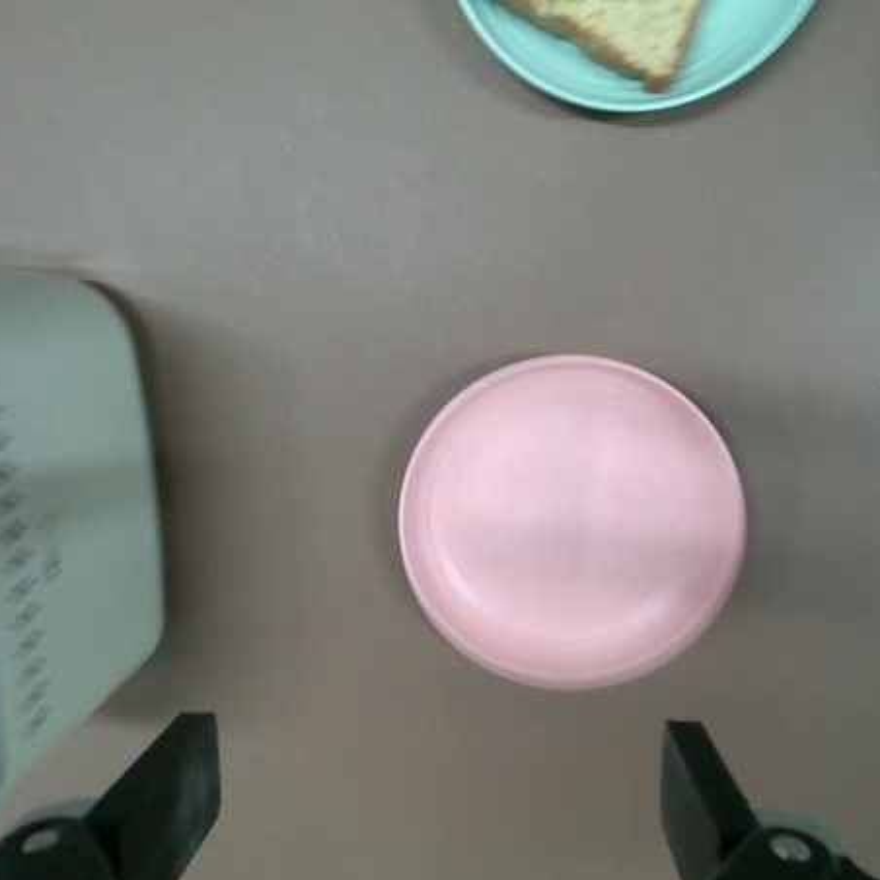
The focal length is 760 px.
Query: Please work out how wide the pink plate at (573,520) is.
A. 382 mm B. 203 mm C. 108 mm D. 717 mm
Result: B
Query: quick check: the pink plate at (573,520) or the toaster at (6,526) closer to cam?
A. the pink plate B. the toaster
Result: B
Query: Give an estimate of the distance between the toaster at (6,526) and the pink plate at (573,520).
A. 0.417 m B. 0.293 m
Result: B
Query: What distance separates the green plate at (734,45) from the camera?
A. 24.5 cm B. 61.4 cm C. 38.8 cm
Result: C
